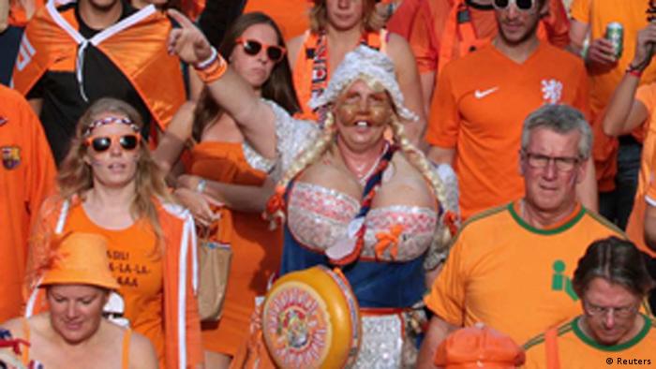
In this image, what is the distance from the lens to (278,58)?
16625 mm

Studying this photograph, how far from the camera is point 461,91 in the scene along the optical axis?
16562 millimetres

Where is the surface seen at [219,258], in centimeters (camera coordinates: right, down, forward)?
(-56, 38, 1530)

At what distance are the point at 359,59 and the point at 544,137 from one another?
1.39m

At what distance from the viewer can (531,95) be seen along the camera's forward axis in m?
16.4

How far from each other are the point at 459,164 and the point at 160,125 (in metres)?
1.79

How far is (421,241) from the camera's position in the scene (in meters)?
13.2

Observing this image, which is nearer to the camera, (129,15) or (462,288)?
(462,288)

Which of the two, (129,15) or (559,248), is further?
(129,15)

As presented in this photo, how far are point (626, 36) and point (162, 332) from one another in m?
4.26

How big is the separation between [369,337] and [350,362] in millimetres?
462

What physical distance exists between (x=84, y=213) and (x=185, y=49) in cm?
136

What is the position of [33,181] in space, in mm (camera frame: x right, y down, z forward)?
(-1515, -17, 15250)

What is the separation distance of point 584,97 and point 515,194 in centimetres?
72

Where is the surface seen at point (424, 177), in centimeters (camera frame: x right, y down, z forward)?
(44, -3, 1358)

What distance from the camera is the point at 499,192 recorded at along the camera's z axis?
16.4 metres

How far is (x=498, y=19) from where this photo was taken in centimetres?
1661

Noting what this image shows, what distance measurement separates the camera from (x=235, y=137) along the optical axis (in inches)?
644

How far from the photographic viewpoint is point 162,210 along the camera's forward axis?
14.5 m

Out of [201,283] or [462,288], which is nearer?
[462,288]

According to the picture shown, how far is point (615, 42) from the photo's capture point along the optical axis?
55.4 ft
